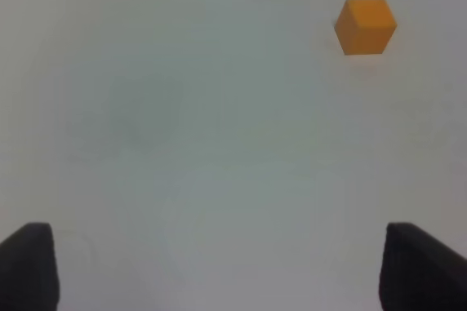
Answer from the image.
Does the orange cube @ (x=366, y=24) appear on the right-hand side relative to the gripper? True or false?
Answer: true
How far does the TCP still need to travel forward to reach the level of the orange cube @ (x=366, y=24)? (Unit: m) Leave out the unit.
Answer: 0.360
